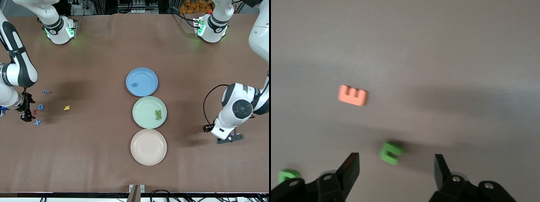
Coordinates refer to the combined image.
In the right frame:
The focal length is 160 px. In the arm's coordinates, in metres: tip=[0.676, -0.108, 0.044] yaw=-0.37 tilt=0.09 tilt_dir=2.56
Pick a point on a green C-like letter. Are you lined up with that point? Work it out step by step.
Green C-like letter: pixel (390, 152)
Going straight down, the gripper lands at: (401, 150)
Offset right in the image ~ -0.015 m
Offset up in the image ~ -0.006 m
Image right, in the arm's axes = (cos(yaw), sin(yaw)) = (cos(-0.37), sin(-0.37)) = (0.932, -0.362)
Image up, in the arm's axes = (-sin(yaw), cos(yaw)) = (0.362, 0.932)
Move = offset right * image right + offset up * image up = -0.015 * (0.932, -0.362) + (-0.006) * (0.362, 0.932) = (-0.016, 0.000) m
Target = tip + move = (0.676, -0.108) + (-0.016, 0.000) = (0.660, -0.108) m
Length of the move = sqrt((-0.016)**2 + 0.000**2) = 0.016 m
Lined up (within 0.02 m)? 0.016 < 0.02, so yes
